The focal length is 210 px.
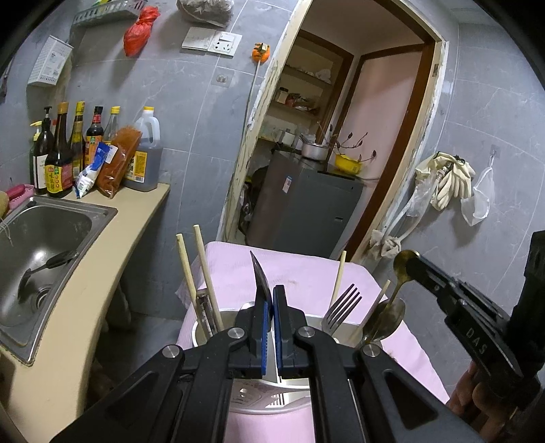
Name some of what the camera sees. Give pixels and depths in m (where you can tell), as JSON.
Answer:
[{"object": "gold spoon", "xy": [402, 264], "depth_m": 0.157}, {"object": "white utensil holder", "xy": [199, 332], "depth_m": 0.143}, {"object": "pink cloth", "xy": [306, 269], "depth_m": 0.480}, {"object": "fork", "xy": [342, 306]}]

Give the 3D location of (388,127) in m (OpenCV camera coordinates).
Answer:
(0.793, -0.732, 1.090)

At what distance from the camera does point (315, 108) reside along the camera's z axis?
1744mm

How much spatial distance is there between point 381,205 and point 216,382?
3.493ft

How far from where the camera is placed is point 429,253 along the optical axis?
29.62 inches

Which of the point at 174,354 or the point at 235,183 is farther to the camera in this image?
the point at 235,183

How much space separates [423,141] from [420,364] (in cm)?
93.0

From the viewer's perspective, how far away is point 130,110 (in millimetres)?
470

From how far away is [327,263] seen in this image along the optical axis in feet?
1.77

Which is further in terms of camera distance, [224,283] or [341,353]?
[224,283]

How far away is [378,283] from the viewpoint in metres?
1.02

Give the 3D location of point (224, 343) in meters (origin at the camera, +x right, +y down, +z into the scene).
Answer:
(-0.017, 0.040, 0.072)

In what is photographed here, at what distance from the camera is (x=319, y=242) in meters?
1.43

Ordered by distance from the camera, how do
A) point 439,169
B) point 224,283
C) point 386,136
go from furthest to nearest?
point 386,136 → point 439,169 → point 224,283

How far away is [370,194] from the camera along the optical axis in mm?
1226

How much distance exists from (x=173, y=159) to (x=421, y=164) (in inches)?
39.93

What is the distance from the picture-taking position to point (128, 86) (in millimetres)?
420

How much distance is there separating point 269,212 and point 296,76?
4.612 feet
